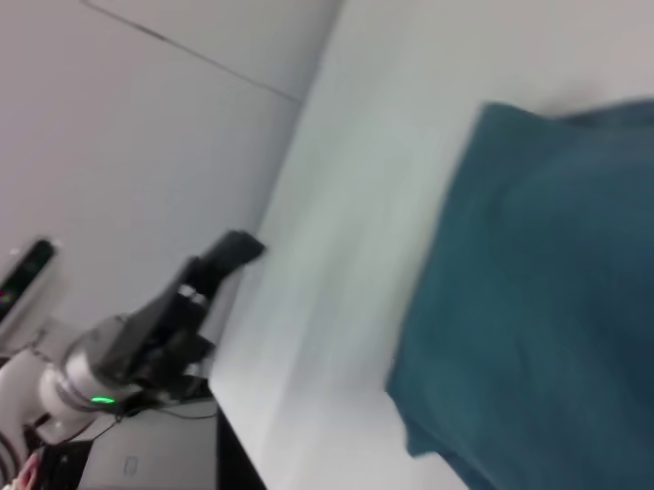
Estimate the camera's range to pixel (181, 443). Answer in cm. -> 175.5
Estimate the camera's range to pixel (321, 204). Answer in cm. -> 64.0
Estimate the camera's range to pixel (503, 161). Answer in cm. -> 35.9
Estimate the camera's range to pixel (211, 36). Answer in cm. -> 79.6
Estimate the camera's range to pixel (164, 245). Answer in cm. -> 83.0
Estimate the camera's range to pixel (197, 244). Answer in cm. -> 84.7
